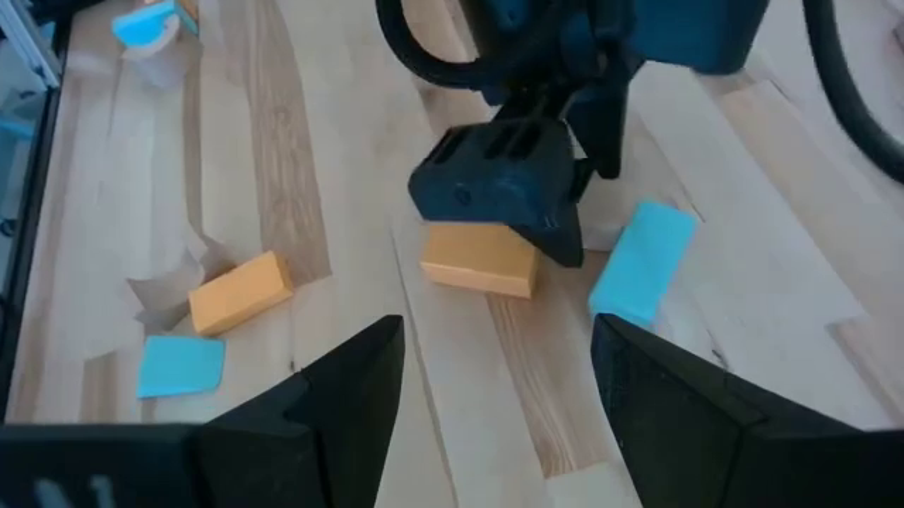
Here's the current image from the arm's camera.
Q: In 3D, how far are the fingertips from the orange block @ x=480, y=263? Tell me briefly.
A: Estimated at 13.4 cm.
